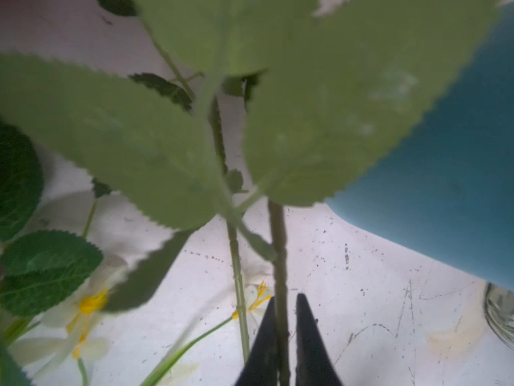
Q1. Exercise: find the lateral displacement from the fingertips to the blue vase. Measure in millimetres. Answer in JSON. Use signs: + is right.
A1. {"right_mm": 51}

